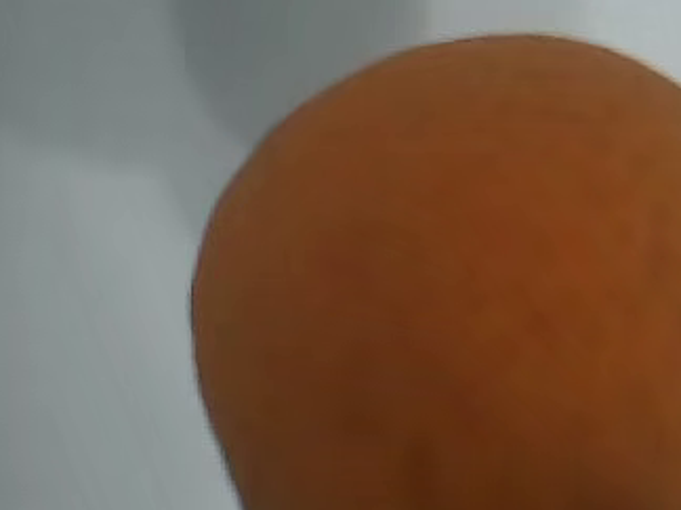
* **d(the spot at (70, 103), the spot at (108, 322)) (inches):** 2
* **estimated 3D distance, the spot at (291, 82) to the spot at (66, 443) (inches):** 4
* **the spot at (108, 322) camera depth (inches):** 11
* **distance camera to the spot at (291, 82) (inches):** 10
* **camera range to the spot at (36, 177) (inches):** 11
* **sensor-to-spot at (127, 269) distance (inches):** 11
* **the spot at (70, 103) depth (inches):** 11
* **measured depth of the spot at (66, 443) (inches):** 11
